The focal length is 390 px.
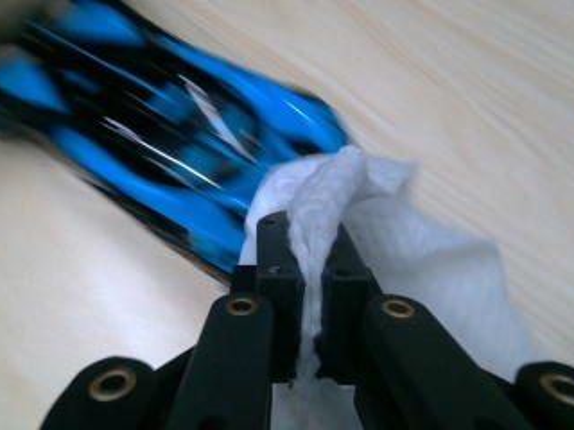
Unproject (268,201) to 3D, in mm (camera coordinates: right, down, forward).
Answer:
(-5, -3, 101)

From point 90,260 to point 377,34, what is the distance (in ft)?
0.490

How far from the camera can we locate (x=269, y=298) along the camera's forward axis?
0.075 m

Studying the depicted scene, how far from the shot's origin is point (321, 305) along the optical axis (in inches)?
3.10

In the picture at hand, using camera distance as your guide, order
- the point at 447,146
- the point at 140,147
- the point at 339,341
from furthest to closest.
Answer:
the point at 447,146
the point at 140,147
the point at 339,341

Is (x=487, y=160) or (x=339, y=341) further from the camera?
(x=487, y=160)

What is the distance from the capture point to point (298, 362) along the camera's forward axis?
0.079m

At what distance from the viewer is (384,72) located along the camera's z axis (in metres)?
0.163

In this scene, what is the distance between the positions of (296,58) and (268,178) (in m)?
0.084

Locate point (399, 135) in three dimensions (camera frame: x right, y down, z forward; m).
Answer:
(0.042, -0.030, 0.149)

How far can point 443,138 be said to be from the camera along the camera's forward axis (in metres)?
0.148

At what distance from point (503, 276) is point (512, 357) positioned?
2.9 cm

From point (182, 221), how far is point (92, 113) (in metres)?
0.052

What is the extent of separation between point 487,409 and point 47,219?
0.148 meters

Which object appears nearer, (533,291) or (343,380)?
(343,380)

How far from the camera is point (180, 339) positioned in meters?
0.120

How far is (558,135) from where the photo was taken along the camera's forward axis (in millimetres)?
146

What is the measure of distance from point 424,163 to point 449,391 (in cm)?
10.4

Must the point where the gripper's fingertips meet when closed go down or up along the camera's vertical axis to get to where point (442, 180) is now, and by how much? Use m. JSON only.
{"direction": "up", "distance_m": 0.021}

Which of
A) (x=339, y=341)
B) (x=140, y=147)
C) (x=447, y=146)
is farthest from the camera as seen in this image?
(x=447, y=146)

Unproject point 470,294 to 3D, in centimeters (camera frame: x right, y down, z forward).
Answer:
(4.6, 2.0, 10.2)

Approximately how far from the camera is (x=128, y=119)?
0.424ft

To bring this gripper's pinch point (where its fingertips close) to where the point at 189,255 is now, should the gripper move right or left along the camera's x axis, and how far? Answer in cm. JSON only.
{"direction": "left", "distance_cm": 3.4}

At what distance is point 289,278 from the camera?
7.4 cm

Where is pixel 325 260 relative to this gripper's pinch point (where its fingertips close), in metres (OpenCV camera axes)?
(0.008, 0.001, -0.031)

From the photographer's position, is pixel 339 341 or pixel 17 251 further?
pixel 17 251

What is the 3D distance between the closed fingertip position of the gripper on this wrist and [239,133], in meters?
0.044
